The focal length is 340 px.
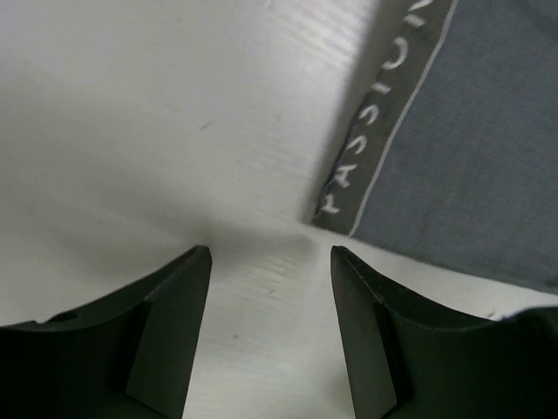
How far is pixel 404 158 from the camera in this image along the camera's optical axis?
0.501 ft

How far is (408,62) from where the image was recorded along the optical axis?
0.138 meters

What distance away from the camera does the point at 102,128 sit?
12.6cm

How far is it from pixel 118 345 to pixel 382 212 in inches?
4.96

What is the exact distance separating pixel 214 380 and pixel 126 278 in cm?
7.1

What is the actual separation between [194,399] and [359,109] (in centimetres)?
16.3

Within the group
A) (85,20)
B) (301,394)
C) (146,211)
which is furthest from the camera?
(301,394)

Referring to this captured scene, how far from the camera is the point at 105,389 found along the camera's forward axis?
6.5 cm

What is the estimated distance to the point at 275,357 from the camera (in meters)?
0.178

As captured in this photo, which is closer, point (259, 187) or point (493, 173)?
point (259, 187)

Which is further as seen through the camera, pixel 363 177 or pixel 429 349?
pixel 363 177

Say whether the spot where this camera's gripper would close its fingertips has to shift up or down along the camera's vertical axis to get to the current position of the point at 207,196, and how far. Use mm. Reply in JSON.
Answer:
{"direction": "up", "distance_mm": 24}

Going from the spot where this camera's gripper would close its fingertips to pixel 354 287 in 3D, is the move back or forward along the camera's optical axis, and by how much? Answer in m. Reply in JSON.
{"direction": "back", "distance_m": 0.048}

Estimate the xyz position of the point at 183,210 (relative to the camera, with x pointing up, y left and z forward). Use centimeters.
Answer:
(0.1, 4.1, 14.2)

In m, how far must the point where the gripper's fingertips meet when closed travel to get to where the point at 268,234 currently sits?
0.009

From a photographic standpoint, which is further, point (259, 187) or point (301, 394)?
point (301, 394)

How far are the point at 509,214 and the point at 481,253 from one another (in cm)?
2.5

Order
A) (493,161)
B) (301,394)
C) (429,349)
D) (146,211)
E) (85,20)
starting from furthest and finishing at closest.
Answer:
(301,394), (493,161), (146,211), (85,20), (429,349)

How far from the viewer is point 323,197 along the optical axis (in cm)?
15.2

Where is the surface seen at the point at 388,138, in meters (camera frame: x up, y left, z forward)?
(0.033, -0.046, 0.148)

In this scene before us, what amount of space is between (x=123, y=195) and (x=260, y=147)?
0.058 meters

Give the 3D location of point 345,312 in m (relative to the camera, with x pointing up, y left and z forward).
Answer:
(-0.033, -0.022, 0.115)

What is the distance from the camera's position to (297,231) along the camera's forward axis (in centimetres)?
15.7

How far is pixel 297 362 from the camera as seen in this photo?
182mm

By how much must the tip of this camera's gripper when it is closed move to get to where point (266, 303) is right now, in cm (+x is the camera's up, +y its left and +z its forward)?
(-2.7, 0.2, 1.6)

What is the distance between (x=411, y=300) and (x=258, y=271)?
0.284 feet

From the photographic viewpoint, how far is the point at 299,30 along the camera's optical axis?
128 millimetres
